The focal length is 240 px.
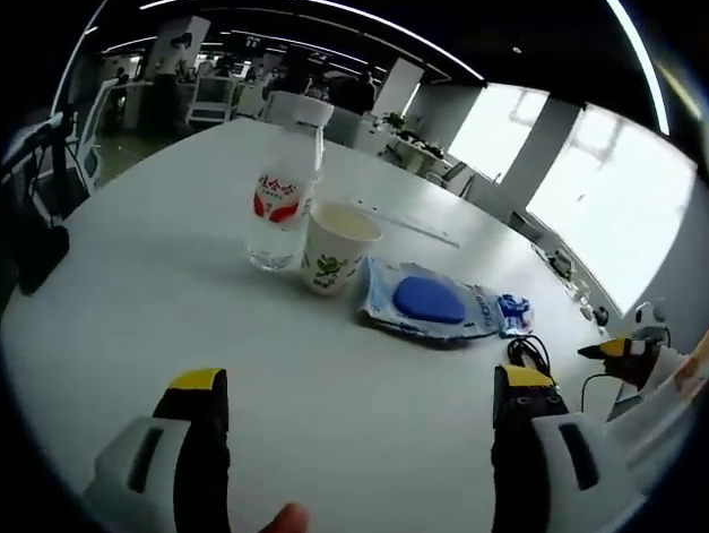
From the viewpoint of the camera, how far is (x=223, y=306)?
19.2cm

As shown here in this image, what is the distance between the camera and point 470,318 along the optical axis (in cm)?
30.4

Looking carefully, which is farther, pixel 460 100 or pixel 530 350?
pixel 460 100

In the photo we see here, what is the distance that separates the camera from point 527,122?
7.393 feet

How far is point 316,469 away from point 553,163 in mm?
3266

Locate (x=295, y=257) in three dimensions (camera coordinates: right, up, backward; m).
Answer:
(-0.071, 0.011, -0.282)

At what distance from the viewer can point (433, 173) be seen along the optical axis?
2.86 meters

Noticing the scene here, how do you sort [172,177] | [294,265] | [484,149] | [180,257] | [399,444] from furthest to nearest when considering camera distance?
[484,149] > [172,177] > [294,265] > [180,257] > [399,444]

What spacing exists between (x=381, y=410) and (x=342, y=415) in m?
0.04

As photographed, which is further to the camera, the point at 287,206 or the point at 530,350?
the point at 530,350

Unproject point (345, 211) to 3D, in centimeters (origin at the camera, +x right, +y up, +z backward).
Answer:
(-1.0, 5.9, -24.8)

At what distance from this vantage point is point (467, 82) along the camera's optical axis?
345.1 cm

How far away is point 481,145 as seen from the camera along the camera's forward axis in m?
3.16

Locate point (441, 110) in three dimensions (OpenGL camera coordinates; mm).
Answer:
(1905, 3462, -4214)

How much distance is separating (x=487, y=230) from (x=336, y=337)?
33.98 inches

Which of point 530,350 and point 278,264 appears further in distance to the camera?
point 530,350

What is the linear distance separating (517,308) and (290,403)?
1.370 feet

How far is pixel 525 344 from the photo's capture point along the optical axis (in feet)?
1.07

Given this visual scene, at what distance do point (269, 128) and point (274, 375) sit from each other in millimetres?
875

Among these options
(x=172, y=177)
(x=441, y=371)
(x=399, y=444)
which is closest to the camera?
(x=399, y=444)

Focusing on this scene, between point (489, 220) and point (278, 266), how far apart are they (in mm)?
1112

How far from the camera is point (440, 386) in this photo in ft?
0.71

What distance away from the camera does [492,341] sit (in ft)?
1.02
